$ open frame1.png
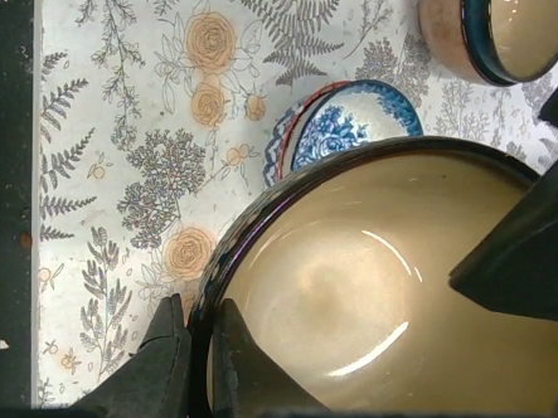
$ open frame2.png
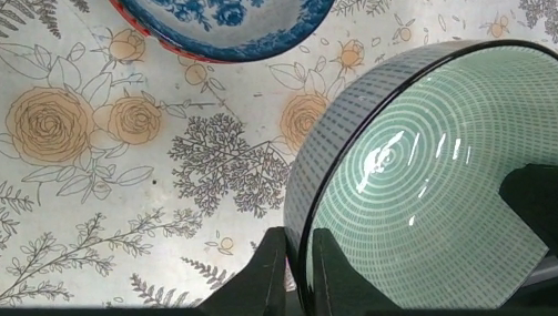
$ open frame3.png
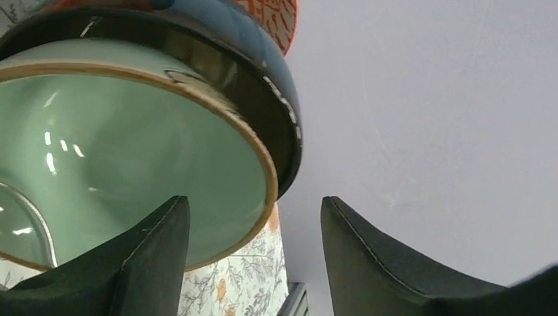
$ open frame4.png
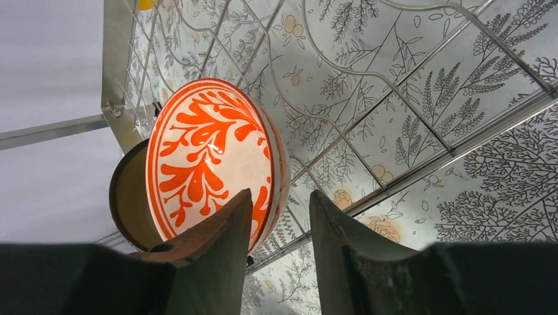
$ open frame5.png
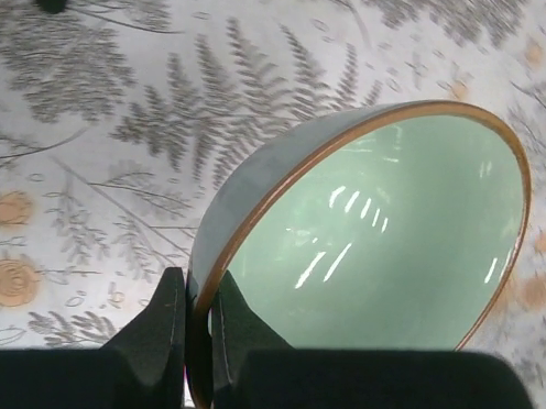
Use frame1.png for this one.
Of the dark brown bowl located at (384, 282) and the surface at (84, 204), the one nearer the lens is the dark brown bowl located at (384, 282).
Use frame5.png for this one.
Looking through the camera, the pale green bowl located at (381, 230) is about 17.4 cm away.
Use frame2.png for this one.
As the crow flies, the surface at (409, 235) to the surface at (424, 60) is 7.9 cm.
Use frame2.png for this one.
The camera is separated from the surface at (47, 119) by 25.0 cm.
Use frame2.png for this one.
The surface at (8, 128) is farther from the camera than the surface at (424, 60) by 11.4 cm.
